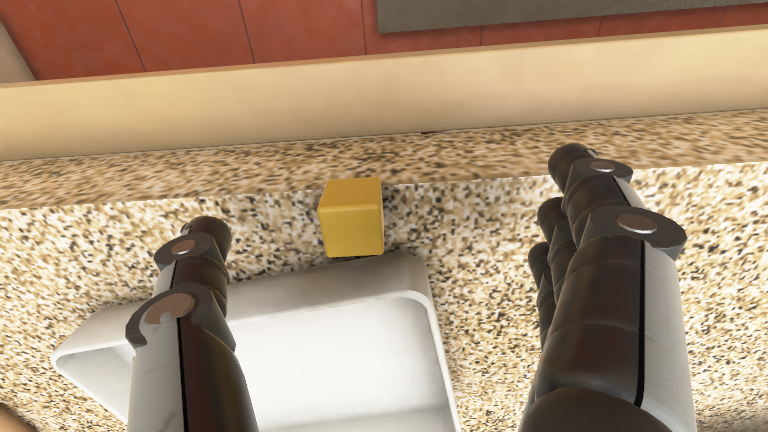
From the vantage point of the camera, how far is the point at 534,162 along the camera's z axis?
167 mm

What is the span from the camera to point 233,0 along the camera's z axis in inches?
33.19

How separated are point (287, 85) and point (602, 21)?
104.7cm

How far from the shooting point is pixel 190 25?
873 mm

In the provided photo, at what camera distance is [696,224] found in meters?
0.171

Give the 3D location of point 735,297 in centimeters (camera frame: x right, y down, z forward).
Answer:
(22.4, 5.2, 19.9)

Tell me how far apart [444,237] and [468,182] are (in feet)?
0.114

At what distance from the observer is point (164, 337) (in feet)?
0.250

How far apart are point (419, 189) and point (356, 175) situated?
3.5cm

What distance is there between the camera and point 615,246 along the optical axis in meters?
0.063

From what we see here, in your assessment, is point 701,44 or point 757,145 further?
point 701,44

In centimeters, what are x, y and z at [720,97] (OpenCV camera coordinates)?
(22.9, -8.0, 21.3)

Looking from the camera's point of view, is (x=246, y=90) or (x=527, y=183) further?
(x=246, y=90)

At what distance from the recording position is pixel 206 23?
87.0 cm

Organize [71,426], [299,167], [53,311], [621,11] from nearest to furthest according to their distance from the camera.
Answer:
[299,167] < [53,311] < [71,426] < [621,11]

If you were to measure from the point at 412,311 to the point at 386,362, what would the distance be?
5.6 cm

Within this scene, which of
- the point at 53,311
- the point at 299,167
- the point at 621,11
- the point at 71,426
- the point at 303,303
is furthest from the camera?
the point at 621,11

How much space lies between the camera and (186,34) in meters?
0.884

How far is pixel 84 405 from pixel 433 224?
0.333 metres

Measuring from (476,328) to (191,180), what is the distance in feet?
0.662

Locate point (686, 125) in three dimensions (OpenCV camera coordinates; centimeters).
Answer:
(19.4, -5.8, 20.0)

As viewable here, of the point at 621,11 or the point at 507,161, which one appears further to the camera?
the point at 621,11

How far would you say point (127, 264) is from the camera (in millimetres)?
184
